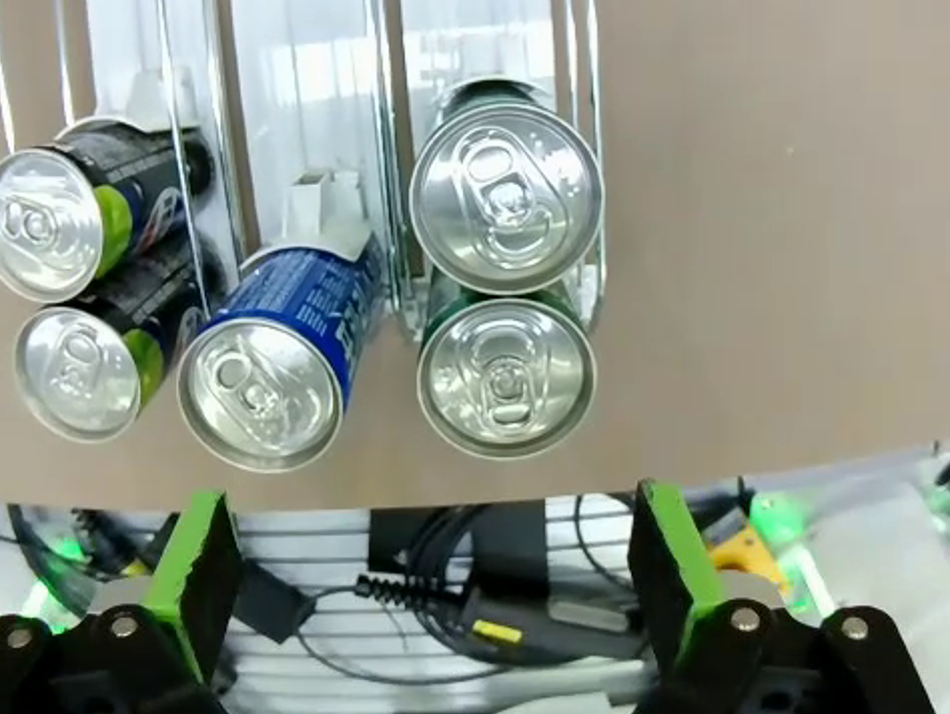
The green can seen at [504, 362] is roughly 5.0 cm across.
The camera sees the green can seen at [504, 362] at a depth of 20.3 cm.
